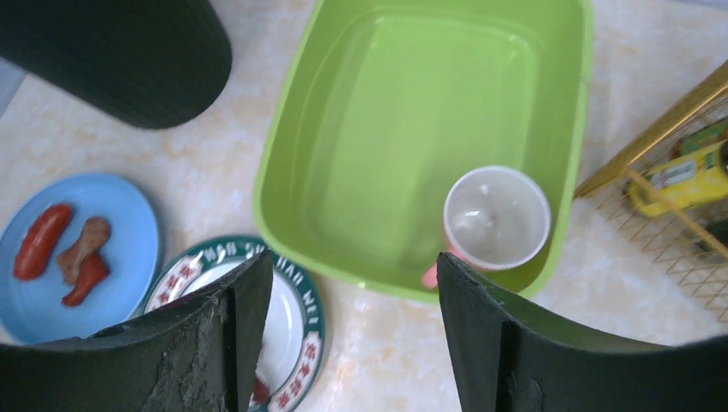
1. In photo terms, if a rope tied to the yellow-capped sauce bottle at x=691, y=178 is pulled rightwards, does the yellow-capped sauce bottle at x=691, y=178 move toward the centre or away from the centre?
Away from the centre
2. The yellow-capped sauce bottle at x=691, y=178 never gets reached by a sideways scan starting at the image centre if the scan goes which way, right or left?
Left
